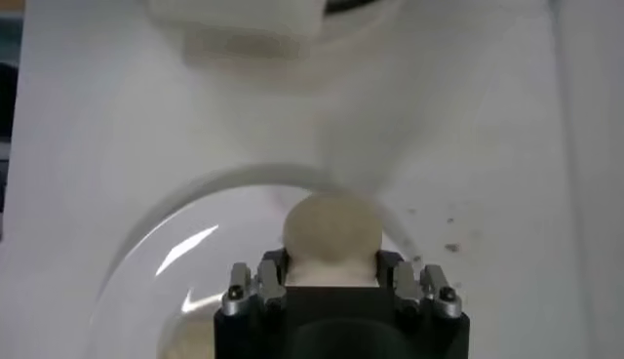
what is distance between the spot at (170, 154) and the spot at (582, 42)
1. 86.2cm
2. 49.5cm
2
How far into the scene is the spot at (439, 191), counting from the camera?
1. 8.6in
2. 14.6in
2
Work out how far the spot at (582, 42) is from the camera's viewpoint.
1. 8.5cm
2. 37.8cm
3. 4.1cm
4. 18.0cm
2
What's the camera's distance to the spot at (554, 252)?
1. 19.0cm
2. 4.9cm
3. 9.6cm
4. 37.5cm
4
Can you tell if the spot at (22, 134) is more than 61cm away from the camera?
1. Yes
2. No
2
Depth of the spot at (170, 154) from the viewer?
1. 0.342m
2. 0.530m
1
